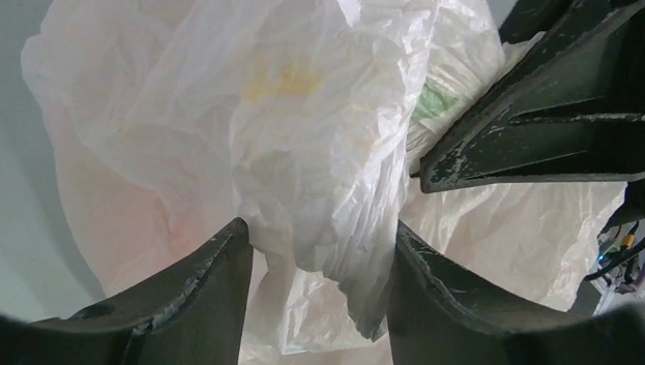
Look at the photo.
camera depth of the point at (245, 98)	4.8 inches.
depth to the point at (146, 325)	2.5 inches.
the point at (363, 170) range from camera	4.2 inches.
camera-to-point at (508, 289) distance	7.5 inches.
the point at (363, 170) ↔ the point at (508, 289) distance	4.7 inches.
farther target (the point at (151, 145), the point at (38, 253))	The point at (38, 253).
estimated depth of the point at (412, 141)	5.7 inches.
